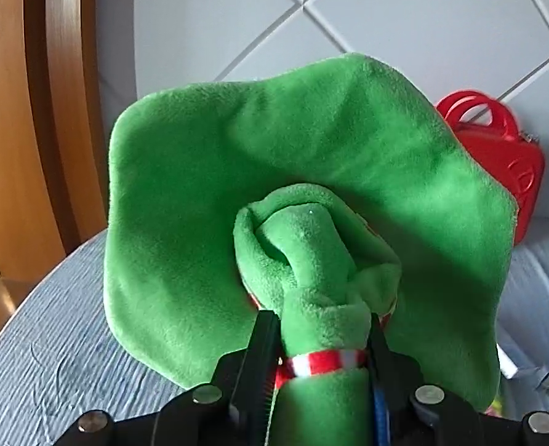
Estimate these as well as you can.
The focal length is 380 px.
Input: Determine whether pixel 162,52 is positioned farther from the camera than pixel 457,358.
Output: Yep.
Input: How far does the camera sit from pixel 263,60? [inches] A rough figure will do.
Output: 28 in.
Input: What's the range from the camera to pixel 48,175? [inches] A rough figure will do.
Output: 27 in.
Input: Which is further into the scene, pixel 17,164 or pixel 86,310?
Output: Pixel 17,164.
